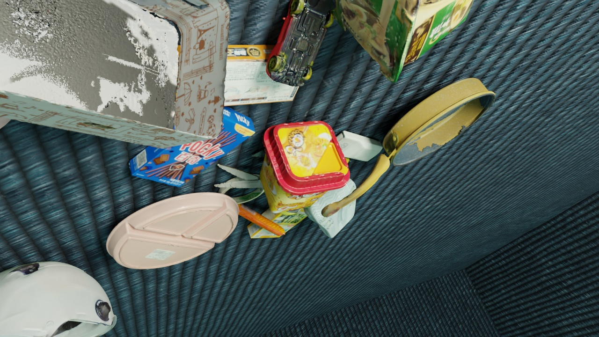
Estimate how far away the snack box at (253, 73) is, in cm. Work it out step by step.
Edge pixels: (224, 87), (298, 87)
Real size across the view ≈ 8.4 cm
Size in pixels = 298 - 224 = 74 px
Focal length ≈ 430 px
Depth = focal length × real size / size in pixels = 430 × 8.4 / 74 = 48.8 cm
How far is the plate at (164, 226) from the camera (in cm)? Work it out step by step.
Edge pixels: (108, 252), (238, 209)
Real size across the view ≈ 23.8 cm
Size in pixels = √((238 - 108)² + (252 - 209)²) = 137 px
Depth = focal length × real size / size in pixels = 430 × 23.8 / 137 = 74.7 cm
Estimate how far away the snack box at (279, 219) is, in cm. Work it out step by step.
Edge pixels: (249, 224), (300, 222)
Real size across the view ≈ 11.0 cm
Size in pixels = √((300 - 249)² + (224 - 222)²) = 51 px
Depth = focal length × real size / size in pixels = 430 × 11.0 / 51 = 92.7 cm
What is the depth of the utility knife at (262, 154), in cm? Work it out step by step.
Edge pixels: (253, 154), (350, 159)
Real size across the view ≈ 16.8 cm
Size in pixels = √((350 - 253)² + (159 - 154)²) = 97 px
Depth = focal length × real size / size in pixels = 430 × 16.8 / 97 = 74.5 cm
